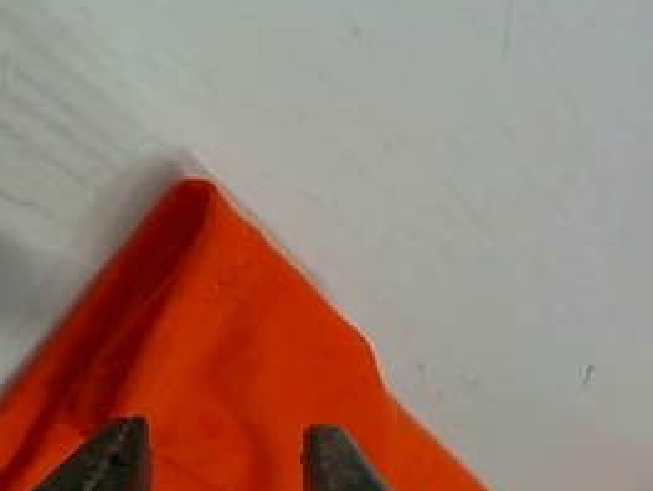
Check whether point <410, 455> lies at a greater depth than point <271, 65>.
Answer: yes
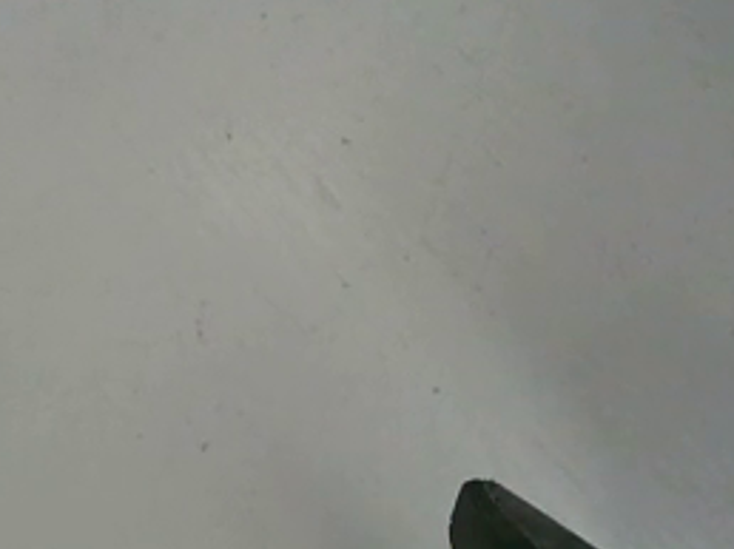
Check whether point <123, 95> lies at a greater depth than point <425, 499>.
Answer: yes
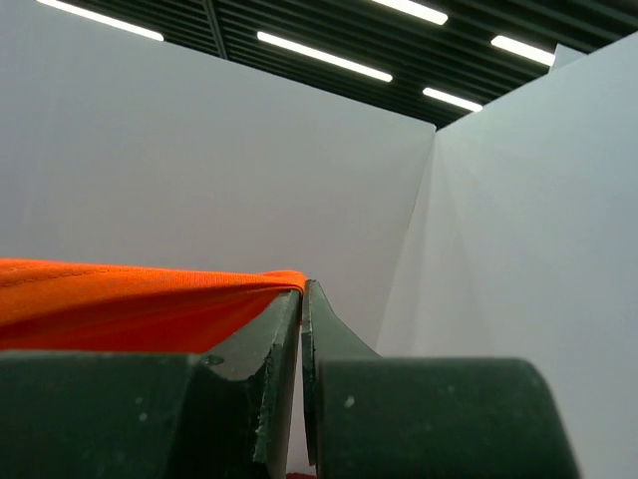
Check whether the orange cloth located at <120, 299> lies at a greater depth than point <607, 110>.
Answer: no
